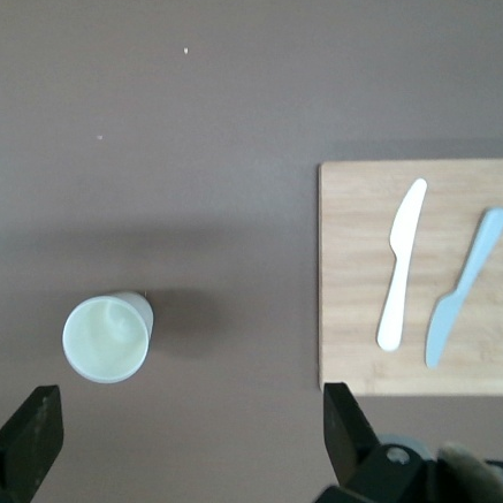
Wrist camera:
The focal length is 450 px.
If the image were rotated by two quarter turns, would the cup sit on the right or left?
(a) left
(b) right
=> (b) right
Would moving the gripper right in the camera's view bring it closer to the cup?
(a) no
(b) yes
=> (a) no
